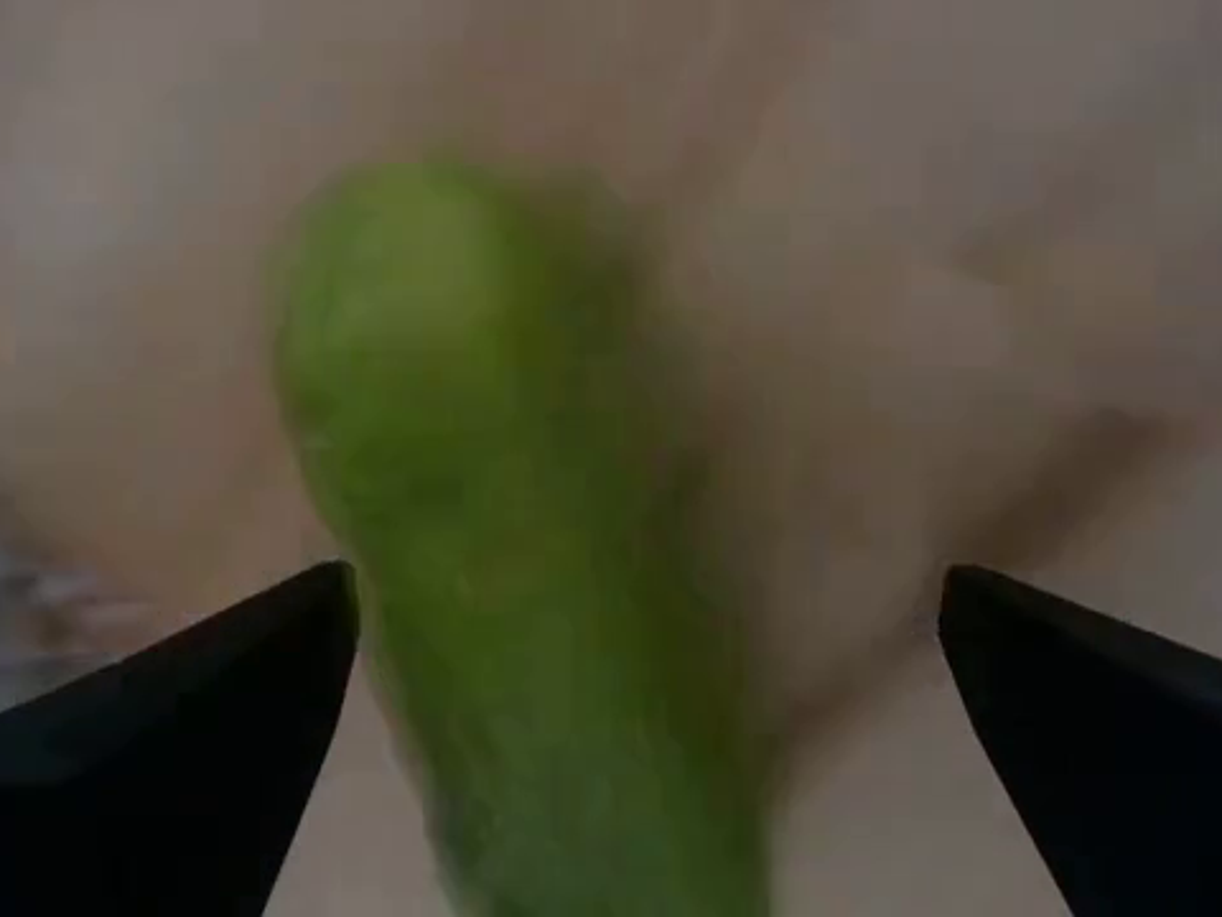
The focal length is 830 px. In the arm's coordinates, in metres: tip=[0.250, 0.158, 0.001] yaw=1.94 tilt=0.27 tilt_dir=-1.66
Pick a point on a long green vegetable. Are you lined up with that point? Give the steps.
Long green vegetable: at (510, 587)
Where the gripper would land: (673, 596)
Error right in the picture ≈ -0.020 m
Error up in the picture ≈ 0.003 m
Picture right, in the arm's axes = (cos(yaw), sin(yaw)) = (cos(1.94), sin(1.94)) = (-0.361, 0.933)
Picture up, in the arm's axes = (-sin(yaw), cos(yaw)) = (-0.933, -0.361)
Move = error right × picture right + error up × picture up = -0.020 × (-0.361, 0.933) + 0.003 × (-0.933, -0.361) = (0.004, -0.020) m
Target = tip + move = (0.250, 0.158) + (0.004, -0.020) = (0.254, 0.138) m
Length of the move = √(0.004² + (-0.020)²) = 0.02040 m
Lined up (within 0.02 m)? 0.02040 ≥ 0.02, so no
